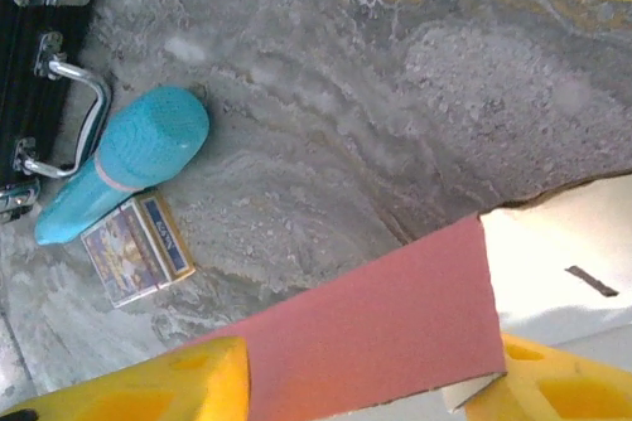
Operator: Would the teal cylinder at column 121, row 164 be on the left or right hand side of a person looking over the camera's shoulder?
Robot: Left
Operator: Which way should the teal cylinder at column 121, row 164 slide to get farther from the centre of the photo, left or right?
Robot: Left
